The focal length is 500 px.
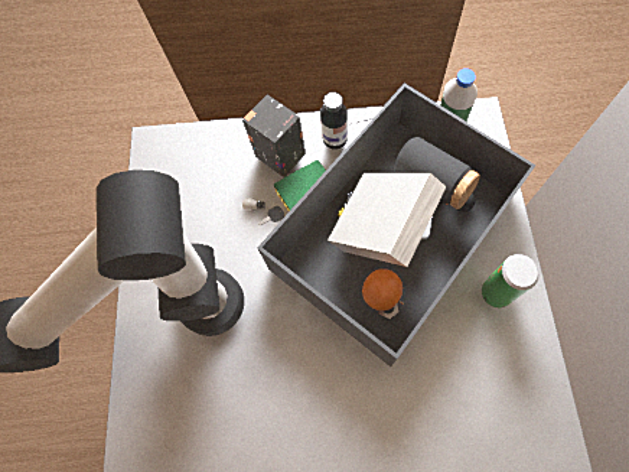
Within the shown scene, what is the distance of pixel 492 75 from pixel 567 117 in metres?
0.325

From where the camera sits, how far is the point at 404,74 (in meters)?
1.390

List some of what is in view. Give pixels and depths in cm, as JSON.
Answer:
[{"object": "can", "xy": [509, 280], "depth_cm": 70.6}, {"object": "bottle", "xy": [333, 121], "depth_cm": 86.1}, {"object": "box", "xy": [274, 134], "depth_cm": 81.8}]

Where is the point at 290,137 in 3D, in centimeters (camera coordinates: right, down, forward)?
(-4.0, -16.7, 84.8)

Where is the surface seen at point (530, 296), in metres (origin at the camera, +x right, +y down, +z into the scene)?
(0.363, 0.102, 0.829)

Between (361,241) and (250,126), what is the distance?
271 mm

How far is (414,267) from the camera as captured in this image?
856 millimetres

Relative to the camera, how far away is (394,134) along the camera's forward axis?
3.103 ft

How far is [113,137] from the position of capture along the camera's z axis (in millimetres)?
1905

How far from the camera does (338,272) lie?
33.99 inches

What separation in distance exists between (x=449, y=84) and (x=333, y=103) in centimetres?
20.8

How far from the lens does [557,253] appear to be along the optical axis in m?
1.370

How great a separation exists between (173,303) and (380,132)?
18.06 inches

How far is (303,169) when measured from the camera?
0.902m

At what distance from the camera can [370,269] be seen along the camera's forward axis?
861mm

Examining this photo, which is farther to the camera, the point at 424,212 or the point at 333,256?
the point at 333,256

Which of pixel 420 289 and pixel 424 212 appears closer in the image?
pixel 424 212
